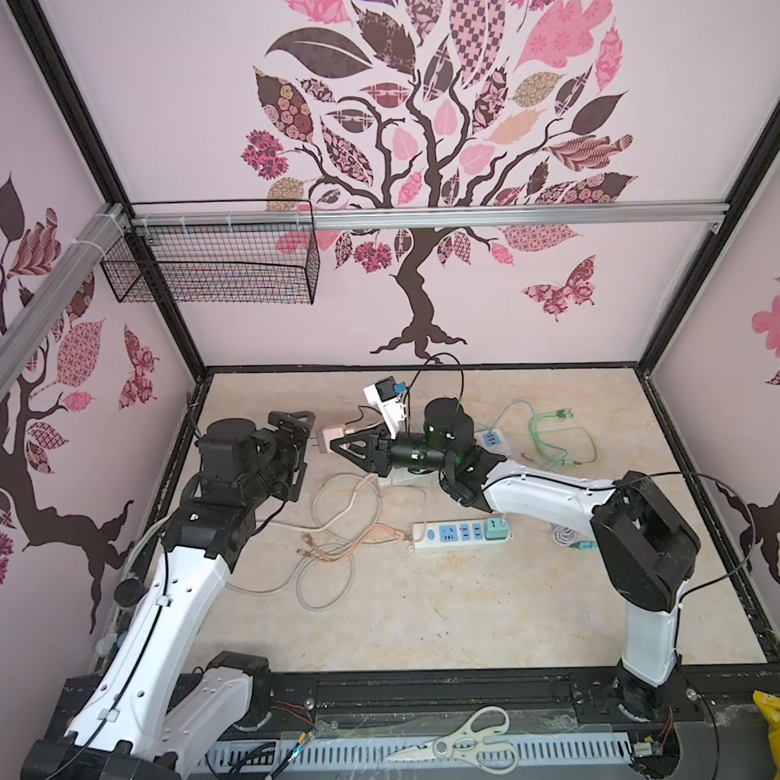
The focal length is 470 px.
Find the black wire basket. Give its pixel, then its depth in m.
(258, 251), 0.968 m
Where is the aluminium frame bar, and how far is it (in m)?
(94, 241), 0.811 m
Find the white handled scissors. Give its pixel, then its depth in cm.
(477, 739), 71.9 cm
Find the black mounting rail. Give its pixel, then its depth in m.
(569, 701), 0.759 m
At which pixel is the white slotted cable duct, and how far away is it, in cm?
(333, 756), 71.2 cm
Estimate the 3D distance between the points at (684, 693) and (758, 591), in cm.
31.3
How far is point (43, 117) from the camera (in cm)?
74.9
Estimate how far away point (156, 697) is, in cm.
42.0
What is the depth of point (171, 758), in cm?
45.0
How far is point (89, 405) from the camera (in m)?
0.848
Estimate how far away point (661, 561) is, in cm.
50.5
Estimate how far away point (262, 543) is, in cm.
93.5
